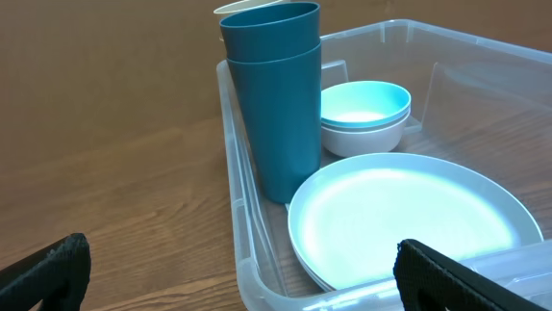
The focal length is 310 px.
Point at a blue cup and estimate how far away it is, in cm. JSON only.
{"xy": [270, 33], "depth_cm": 24.3}
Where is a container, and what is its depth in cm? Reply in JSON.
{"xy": [476, 79], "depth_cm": 33.0}
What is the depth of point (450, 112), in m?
0.384
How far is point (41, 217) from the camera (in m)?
0.446
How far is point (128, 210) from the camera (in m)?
0.415
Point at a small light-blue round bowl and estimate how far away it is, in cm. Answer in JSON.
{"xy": [363, 104], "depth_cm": 43.7}
